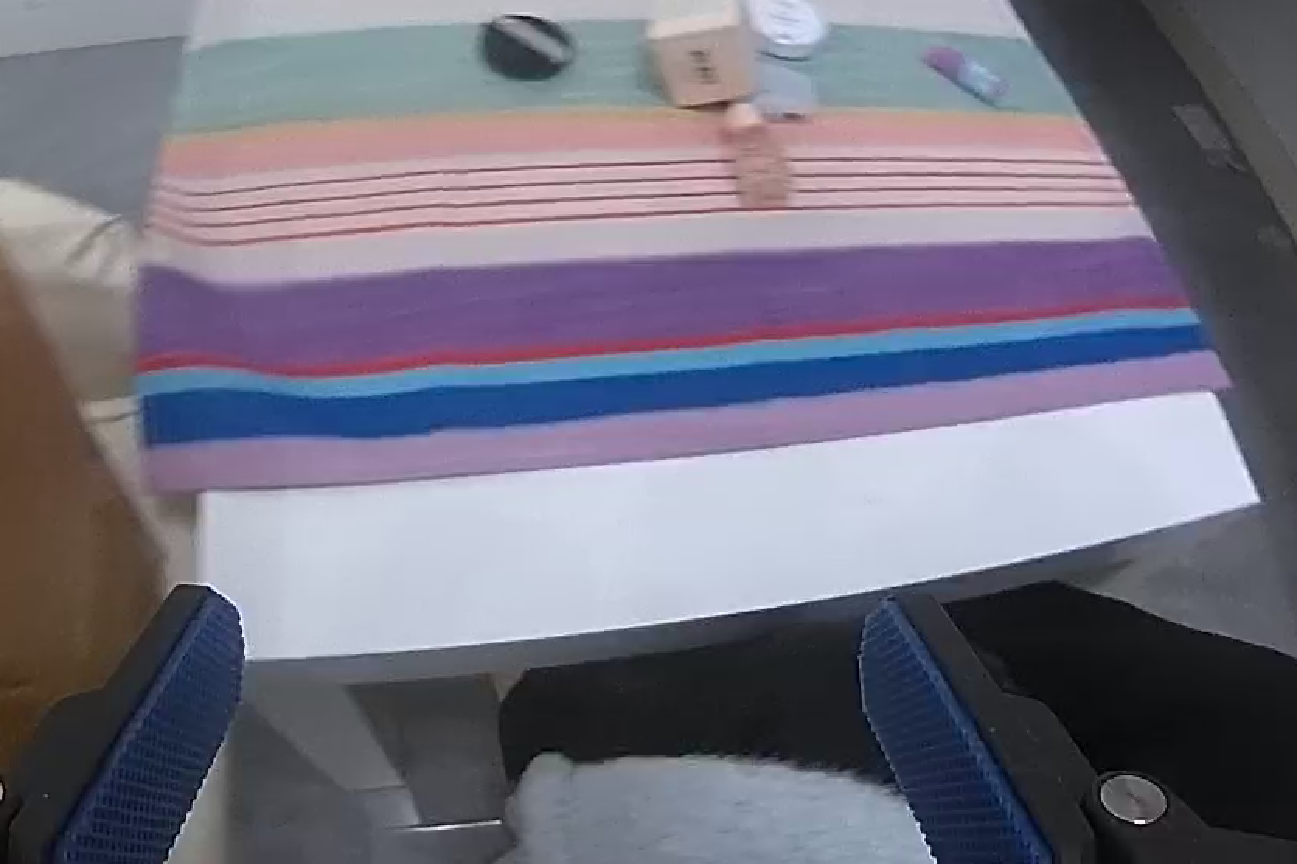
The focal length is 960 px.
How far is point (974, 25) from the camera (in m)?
0.624
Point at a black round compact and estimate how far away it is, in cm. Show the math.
Pixel: (528, 44)
Endpoints: (477, 47), (575, 47)
Span in pixels = 575 - 477 = 98 px
True span ≈ 5.8 cm
Distance = focal length · true span / span in pixels = 960 · 5.8 / 98 = 56.8 cm
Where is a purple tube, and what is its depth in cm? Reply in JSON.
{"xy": [963, 67], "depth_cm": 57.8}
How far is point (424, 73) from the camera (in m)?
0.537
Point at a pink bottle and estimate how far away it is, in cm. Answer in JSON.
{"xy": [758, 165], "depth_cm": 50.2}
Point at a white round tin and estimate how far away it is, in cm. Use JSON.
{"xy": [789, 20], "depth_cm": 57.3}
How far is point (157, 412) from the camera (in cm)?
39.8
